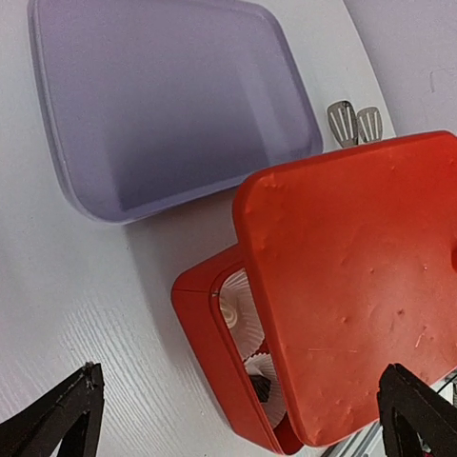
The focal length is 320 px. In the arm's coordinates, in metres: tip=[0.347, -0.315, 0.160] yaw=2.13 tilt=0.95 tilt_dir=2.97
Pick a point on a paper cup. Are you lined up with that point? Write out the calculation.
Paper cup: at (236, 302)
Where the gripper would land if lowered straight down: (93, 332)
Gap right in the picture ≈ 0.115 m
Gap up in the picture ≈ 0.024 m
Picture right, in the arm's axes = (cos(yaw), sin(yaw)) = (cos(2.13), sin(2.13)) = (-0.531, 0.848)
Picture up, in the arm's axes = (-sin(yaw), cos(yaw)) = (-0.848, -0.531)
Move = gap right × picture right + gap up × picture up = 0.115 × (-0.531, 0.848) + 0.024 × (-0.848, -0.531) = (-0.081, 0.085) m
Target = tip + move = (0.347, -0.315) + (-0.081, 0.085) = (0.266, -0.230) m
Length of the move = √((-0.081)² + 0.085²) = 0.117 m
Lined up (within 0.02 m)? 0.117 ≥ 0.02, so no
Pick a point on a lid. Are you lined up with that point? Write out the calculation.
Lid: at (357, 237)
Where the gripper would land if lowered straight down: (93, 332)
Gap right in the picture ≈ 0.097 m
Gap up in the picture ≈ 0.061 m
Picture right, in the arm's axes = (cos(yaw), sin(yaw)) = (cos(2.13), sin(2.13)) = (-0.531, 0.848)
Picture up, in the arm's axes = (-sin(yaw), cos(yaw)) = (-0.848, -0.531)
Move = gap right × picture right + gap up × picture up = 0.097 × (-0.531, 0.848) + 0.061 × (-0.848, -0.531) = (-0.103, 0.050) m
Target = tip + move = (0.347, -0.315) + (-0.103, 0.050) = (0.244, -0.265) m
Length of the move = √((-0.103)² + 0.050²) = 0.114 m
Lined up (within 0.02 m)? 0.114 ≥ 0.02, so no
